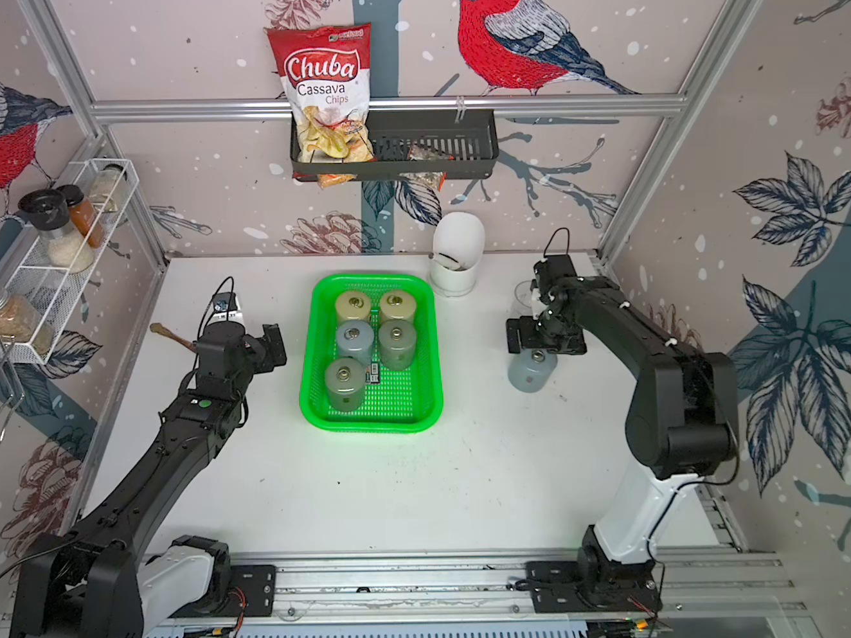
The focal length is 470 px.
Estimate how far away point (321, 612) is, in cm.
73.6
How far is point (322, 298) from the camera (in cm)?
103.1
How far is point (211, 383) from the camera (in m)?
0.638
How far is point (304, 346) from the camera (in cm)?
93.6
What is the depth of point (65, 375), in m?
0.894
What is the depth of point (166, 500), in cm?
49.8
